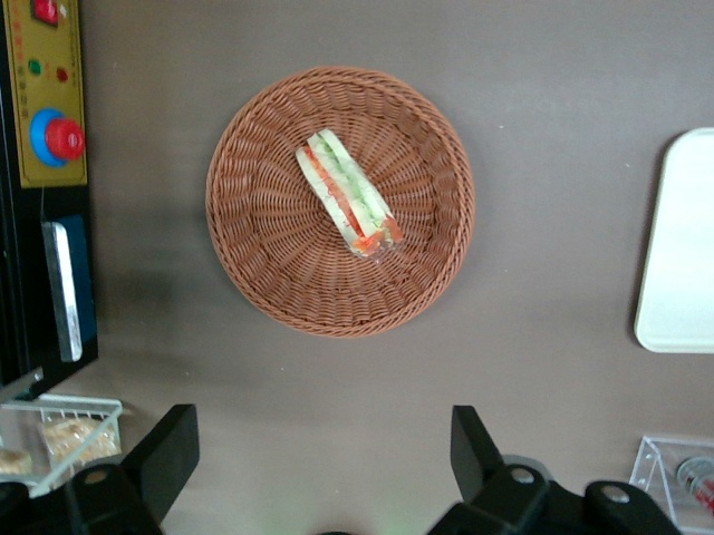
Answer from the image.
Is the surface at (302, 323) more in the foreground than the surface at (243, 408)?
yep

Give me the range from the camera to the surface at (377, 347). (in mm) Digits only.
570

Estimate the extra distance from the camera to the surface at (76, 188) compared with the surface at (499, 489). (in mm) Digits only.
389

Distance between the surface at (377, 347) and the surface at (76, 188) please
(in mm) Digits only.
404

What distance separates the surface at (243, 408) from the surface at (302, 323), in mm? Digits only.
194

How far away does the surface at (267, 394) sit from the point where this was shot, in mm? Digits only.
601

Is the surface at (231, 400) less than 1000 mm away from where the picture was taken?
yep

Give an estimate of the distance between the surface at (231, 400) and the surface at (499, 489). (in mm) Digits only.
565

